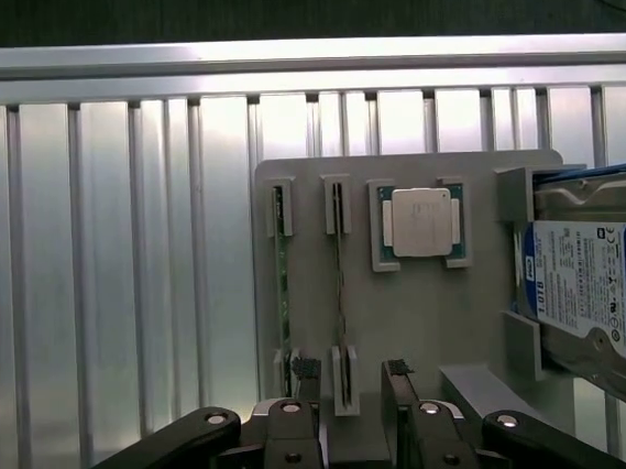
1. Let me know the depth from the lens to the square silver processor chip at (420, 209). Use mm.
around 274 millimetres
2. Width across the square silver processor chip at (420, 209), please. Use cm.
around 4 centimetres
